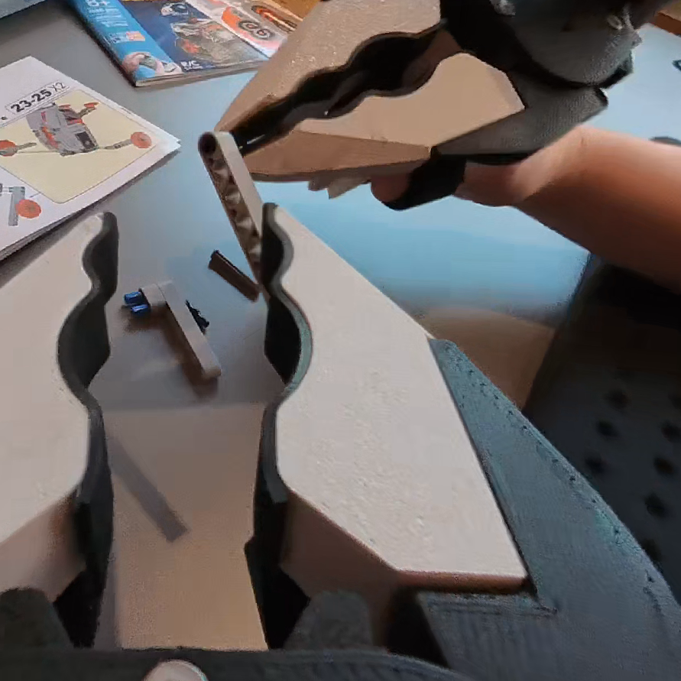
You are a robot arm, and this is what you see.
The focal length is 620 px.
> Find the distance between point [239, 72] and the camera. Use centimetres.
42.0cm.
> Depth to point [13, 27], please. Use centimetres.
36.8cm.
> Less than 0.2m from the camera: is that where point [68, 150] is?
No.
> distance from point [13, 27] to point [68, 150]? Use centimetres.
14.2cm.
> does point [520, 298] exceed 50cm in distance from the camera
No.
